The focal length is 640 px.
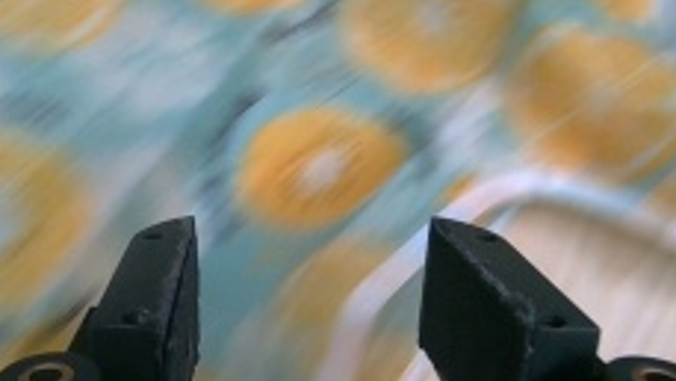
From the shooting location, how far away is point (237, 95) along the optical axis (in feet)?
0.676

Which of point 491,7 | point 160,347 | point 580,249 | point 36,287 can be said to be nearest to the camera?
point 160,347

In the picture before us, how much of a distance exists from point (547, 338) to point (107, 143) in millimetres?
151

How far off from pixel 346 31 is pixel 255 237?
0.086 metres

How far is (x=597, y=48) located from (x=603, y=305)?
0.324 ft

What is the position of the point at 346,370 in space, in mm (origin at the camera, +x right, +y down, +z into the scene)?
(2, 48, 171)

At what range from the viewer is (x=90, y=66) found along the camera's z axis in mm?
200

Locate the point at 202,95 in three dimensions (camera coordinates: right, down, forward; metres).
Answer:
(-0.044, -0.030, 0.203)

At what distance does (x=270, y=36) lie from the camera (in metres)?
0.220

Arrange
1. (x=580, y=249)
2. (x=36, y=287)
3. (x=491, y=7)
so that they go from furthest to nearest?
(x=491, y=7) → (x=580, y=249) → (x=36, y=287)

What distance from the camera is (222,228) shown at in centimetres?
18.3

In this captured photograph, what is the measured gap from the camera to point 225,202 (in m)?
0.187

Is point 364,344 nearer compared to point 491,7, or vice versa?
point 364,344

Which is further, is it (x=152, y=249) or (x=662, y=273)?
(x=662, y=273)

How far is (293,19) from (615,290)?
0.441ft

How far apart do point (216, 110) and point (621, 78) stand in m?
0.142

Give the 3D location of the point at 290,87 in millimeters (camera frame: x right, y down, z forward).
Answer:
(-16, -33, 211)

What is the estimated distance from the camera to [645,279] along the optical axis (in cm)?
20.2

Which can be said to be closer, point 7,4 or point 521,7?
point 7,4

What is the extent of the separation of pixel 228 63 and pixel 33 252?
0.087m

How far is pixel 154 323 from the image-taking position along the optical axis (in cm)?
7.1

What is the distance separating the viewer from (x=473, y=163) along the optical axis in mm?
211

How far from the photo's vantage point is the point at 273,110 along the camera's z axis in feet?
0.675
